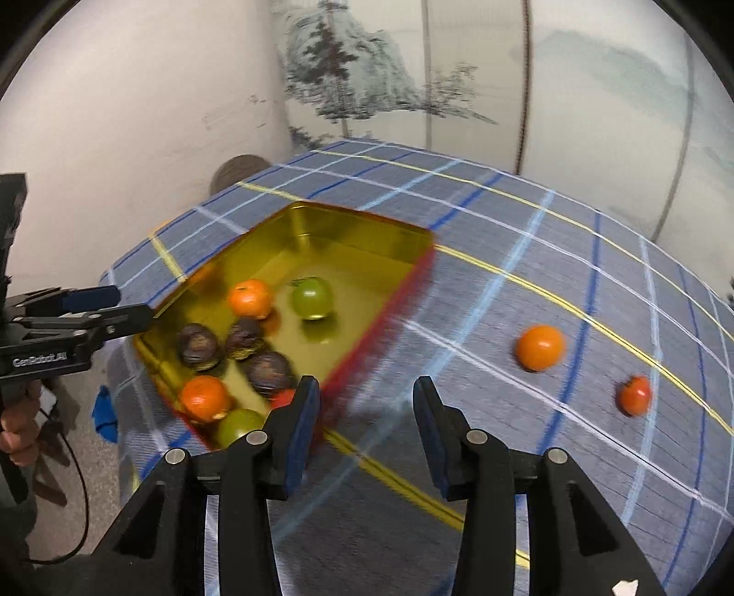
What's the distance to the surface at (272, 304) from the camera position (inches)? Approximately 10 inches
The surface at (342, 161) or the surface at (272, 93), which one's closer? The surface at (342, 161)
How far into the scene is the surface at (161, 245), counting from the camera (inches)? Approximately 15 inches
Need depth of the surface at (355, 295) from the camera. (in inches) Approximately 10 inches
